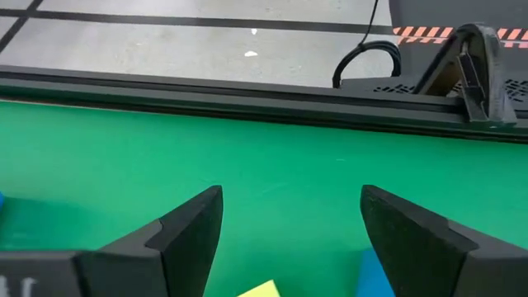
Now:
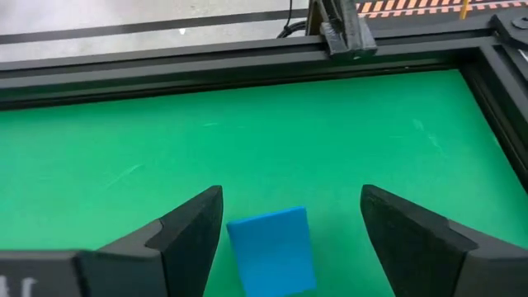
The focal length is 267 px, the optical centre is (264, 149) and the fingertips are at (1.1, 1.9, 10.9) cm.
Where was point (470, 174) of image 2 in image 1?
out of view
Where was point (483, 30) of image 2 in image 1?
out of view
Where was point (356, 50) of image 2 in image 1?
[496, 122]
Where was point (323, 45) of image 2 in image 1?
[458, 109]
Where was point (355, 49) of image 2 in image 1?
[496, 121]
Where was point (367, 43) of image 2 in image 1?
[508, 117]
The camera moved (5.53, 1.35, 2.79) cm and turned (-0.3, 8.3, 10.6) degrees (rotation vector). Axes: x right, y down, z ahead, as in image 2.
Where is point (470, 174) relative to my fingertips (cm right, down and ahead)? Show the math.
Same point in image 1: out of view, so can't triangulate
Depth ≈ 13.2 cm
Right of the camera = (x - centre x) · depth / focal length = (470 - 264) · 13.2 / 267 = 10.2 cm
Down from the camera = (y - centre y) · depth / focal length = (174 - 149) · 13.2 / 267 = 1.2 cm
Offset = (right, down, depth) - fingertips = (10.2, 1.2, 13.2) - (1.1, 1.9, 10.9) = (9.1, -0.7, 2.3) cm
Between the fingers? no
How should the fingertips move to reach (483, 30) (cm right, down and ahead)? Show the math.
Same point in image 1: out of view, so can't triangulate
Depth ≈ 15.2 cm
Right of the camera ≈ 12.7 cm
Down from the camera ≈ -6.9 cm
Offset = (right, down, depth) - fingertips = (12.7, -6.9, 15.2) - (1.1, 1.9, 10.9) = (11.6, -8.8, 4.3) cm
Between the fingers? no
